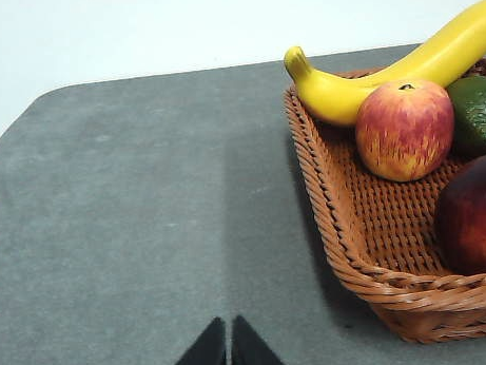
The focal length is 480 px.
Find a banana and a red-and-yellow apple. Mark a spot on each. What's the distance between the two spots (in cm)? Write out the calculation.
Banana: at (332, 98), depth: about 38.2 cm
Red-and-yellow apple: at (405, 117), depth: about 33.1 cm
Offset in the image plane: about 4.7 cm
Depth offset = 38.2 - 33.1 = 5.1 cm
Distance = sqrt(offset in the image plane^2 + depth offset^2) = sqrt(4.7^2 + 5.1^2) = 6.9 cm
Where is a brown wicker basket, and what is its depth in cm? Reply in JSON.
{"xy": [374, 221], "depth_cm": 33.1}
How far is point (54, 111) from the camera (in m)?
0.638
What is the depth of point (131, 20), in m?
0.661
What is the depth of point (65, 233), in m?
0.381
